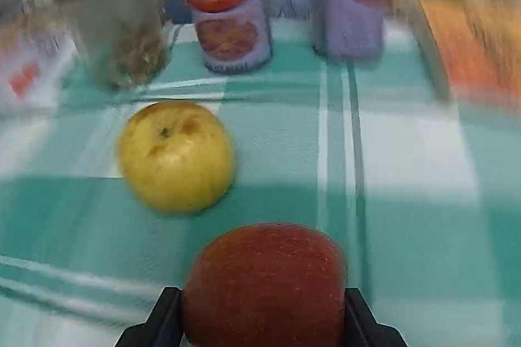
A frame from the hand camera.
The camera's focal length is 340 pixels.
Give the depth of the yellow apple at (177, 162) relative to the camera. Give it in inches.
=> 6.5
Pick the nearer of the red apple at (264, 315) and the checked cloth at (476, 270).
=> red apple
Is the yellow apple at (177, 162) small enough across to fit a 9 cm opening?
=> Yep
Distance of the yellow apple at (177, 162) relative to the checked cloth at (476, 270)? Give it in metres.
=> 0.164
